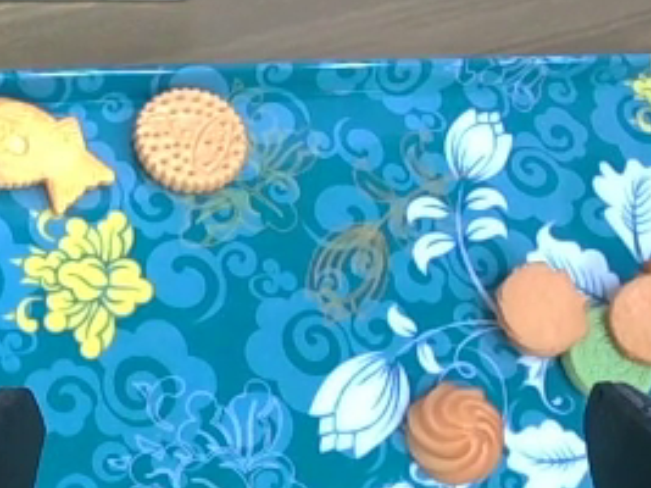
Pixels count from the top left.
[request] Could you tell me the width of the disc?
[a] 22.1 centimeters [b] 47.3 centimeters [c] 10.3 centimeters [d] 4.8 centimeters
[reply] [d] 4.8 centimeters
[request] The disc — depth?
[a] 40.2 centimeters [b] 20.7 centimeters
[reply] [a] 40.2 centimeters
